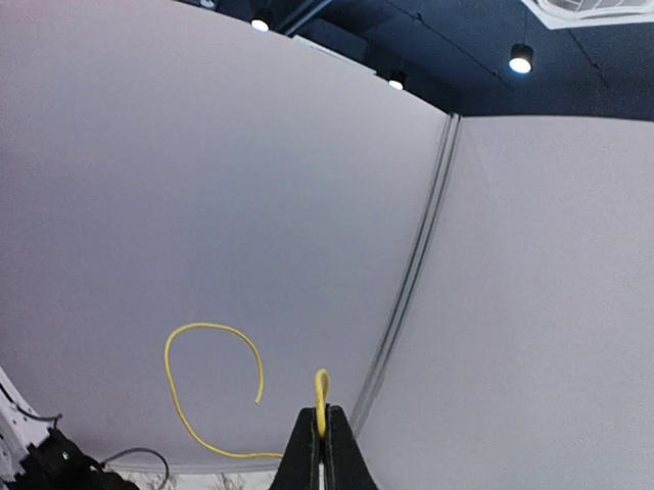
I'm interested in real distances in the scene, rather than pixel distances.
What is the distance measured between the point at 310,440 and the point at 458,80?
426.9 centimetres

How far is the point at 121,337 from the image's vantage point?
583 millimetres

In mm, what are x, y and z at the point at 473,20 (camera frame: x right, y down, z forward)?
(1383, -1976, 2509)

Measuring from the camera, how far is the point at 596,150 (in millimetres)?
478

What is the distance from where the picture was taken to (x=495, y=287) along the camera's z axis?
0.64 metres

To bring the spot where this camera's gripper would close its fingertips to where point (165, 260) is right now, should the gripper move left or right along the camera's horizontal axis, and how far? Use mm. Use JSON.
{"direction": "left", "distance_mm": 279}

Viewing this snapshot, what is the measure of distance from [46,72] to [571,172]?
94.4 centimetres

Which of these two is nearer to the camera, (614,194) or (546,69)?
(614,194)

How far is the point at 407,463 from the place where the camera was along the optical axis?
0.70 metres

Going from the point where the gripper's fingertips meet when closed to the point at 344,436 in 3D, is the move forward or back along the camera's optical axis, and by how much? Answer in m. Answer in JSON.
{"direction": "back", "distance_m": 0.018}

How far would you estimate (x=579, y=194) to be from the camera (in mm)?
503

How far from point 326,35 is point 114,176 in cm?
322.7

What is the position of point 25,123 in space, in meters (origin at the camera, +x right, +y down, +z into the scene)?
(-0.497, -0.201, 0.427)

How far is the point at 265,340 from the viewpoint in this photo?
28.36 inches

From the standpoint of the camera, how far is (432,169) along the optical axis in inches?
32.27

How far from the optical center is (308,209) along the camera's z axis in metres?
0.70

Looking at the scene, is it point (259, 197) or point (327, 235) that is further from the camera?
point (327, 235)

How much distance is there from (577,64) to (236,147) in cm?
361.2

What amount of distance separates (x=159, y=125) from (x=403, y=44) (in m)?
3.41

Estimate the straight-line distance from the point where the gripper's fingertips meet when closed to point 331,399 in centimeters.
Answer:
83.0

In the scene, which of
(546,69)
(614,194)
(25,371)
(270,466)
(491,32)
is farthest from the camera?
(546,69)

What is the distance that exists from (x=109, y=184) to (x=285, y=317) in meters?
0.44

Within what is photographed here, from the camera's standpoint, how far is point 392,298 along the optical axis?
2.798ft

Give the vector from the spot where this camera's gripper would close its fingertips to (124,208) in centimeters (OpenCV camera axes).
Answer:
(-33.7, -10.9, 45.0)

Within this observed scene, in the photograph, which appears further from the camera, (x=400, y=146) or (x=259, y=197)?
(x=400, y=146)

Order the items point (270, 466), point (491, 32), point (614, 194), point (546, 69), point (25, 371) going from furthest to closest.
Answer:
point (546, 69)
point (491, 32)
point (270, 466)
point (25, 371)
point (614, 194)

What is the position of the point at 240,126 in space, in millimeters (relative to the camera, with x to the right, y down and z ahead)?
(-141, -209, 602)
